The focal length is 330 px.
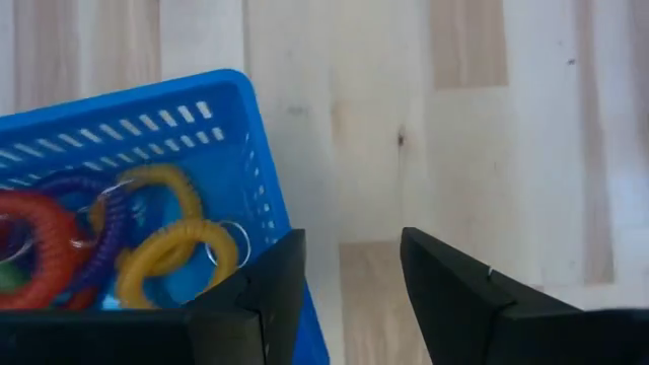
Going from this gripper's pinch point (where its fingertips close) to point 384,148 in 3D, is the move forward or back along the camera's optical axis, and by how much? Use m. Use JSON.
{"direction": "forward", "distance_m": 0.056}

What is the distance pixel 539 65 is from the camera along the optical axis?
0.164 meters

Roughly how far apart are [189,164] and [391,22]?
0.415ft

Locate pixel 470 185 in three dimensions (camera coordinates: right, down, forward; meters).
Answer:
(0.072, 0.000, 0.163)

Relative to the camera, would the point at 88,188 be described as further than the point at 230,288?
Yes

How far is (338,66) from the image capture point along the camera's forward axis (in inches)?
6.60

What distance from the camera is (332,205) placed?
0.543ft

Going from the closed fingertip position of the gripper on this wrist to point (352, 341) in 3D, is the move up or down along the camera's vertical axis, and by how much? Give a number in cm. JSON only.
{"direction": "down", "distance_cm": 5.8}

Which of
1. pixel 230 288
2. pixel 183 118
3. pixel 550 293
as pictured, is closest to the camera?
pixel 230 288

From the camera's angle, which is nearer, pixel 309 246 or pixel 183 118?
pixel 183 118

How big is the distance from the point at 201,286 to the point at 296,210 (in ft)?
0.199

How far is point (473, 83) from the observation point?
16.5 cm

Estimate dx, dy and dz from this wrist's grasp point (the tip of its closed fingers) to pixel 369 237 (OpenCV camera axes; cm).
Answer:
(1.1, 0.7, 5.5)

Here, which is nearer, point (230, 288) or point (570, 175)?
point (230, 288)

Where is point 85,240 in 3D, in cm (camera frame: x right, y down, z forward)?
(-11.0, 2.5, 14.9)

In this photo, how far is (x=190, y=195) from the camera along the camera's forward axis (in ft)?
0.517

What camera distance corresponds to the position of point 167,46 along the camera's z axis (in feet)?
0.562

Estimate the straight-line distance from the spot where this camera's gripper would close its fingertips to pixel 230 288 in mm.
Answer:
53

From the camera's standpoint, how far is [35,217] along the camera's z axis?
5.43 inches

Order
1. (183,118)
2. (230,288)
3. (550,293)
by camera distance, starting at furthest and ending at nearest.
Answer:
(550,293) → (183,118) → (230,288)

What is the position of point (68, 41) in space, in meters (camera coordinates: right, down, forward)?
(-0.138, -0.077, 0.173)

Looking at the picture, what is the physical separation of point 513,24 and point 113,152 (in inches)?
7.91

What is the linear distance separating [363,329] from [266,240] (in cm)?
6.5

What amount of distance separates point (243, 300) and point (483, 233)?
0.138 metres

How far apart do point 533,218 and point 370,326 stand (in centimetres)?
9.7

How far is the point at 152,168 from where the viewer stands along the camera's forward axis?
15.9 centimetres

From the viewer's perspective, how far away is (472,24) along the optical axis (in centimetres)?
16.6
